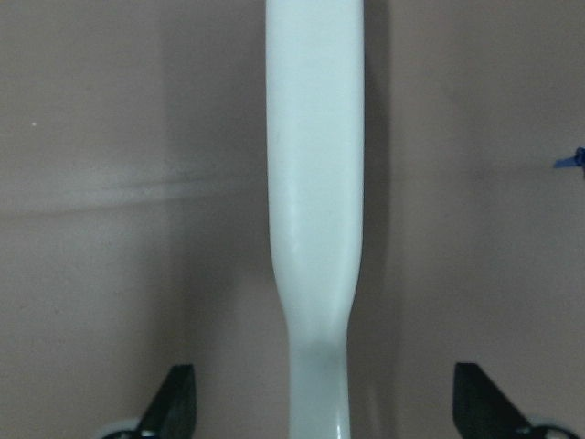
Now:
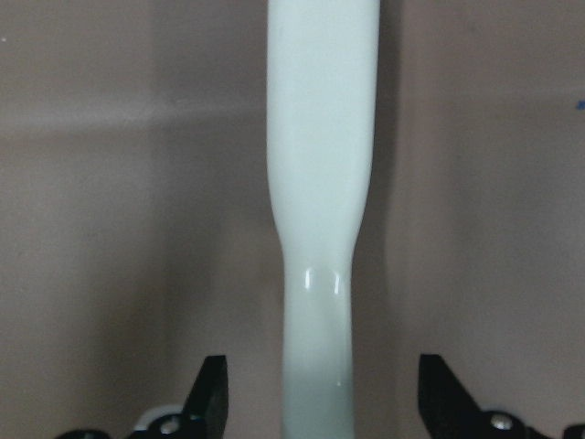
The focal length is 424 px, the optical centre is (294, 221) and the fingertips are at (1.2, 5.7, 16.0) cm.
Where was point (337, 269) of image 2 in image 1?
[334, 338]
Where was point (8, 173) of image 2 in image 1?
[42, 241]
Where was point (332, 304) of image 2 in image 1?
[330, 369]
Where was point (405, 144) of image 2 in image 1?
[396, 203]
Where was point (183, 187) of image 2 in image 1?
[197, 248]
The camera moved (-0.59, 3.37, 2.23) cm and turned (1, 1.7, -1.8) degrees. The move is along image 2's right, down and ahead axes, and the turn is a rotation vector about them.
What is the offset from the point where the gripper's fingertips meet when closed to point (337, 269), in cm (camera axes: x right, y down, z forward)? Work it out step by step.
In image 1: (334, 338)
Lens distortion: small
With the camera's turn undone = (334, 338) rotated by (-1, -1.7, 1.8) degrees = (318, 347)
Disparity in y = 347 - 269 = 78 px
Pixels from centre = 347 - 221 = 126 px
Depth = (focal length × move down - pixels from centre × move ahead) / disparity = (424 × 3.37 - 126 × 2.23) / 78 = (1428.88 - 280.98) / 78 = 1147.9 / 78 = 14.7 cm
Right of the camera = (x - centre x) × depth / focal length = (337 - 294) × 14.7 / 424 = 1.5 cm
Down from the camera = (y - centre y) × depth / focal length = (269 - 221) × 14.7 / 424 = 1.7 cm
From the fingertips = (right, down, depth) - fingertips = (1.5, 1.7, 14.7) - (1.2, 5.7, 16.0) = (0.3, -4.0, -1.3) cm
Between the fingers? no
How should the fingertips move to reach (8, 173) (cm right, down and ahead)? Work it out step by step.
In image 1: (42, 241)
Lens distortion: small
With the camera's turn undone = (42, 241) rotated by (-1, -1.7, 1.8) degrees = (24, 241)
Disparity in y = 241 - 173 = 68 px
Pixels from centre = 241 - 221 = 20 px
Depth = (focal length × move down - pixels from centre × move ahead) / disparity = (424 × 3.37 - 20 × 2.23) / 68 = (1428.88 - 44.6) / 68 = 1384.28 / 68 = 20.4 cm
Right of the camera = (x - centre x) × depth / focal length = (8 - 294) × 20.4 / 424 = -13.8 cm
Down from the camera = (y - centre y) × depth / focal length = (173 - 221) × 20.4 / 424 = -2.3 cm
From the fingertips = (right, down, depth) - fingertips = (-13.8, -2.3, 20.4) - (1.2, 5.7, 16.0) = (-15.0, -8.0, 4.4) cm
Between the fingers? no
